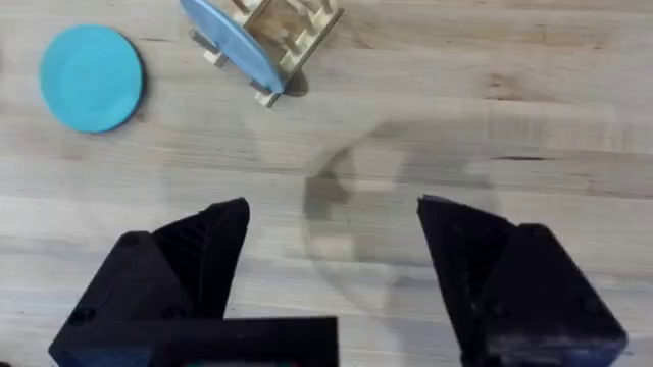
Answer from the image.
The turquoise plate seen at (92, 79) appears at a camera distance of 40.3 centimetres.
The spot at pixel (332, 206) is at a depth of 39.8 centimetres.
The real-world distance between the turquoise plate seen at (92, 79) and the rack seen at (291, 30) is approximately 22.2 centimetres.
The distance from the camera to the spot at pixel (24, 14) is 40.9 centimetres.
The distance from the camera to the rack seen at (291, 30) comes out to 39.1 centimetres.
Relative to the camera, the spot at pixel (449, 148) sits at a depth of 38.7 centimetres.
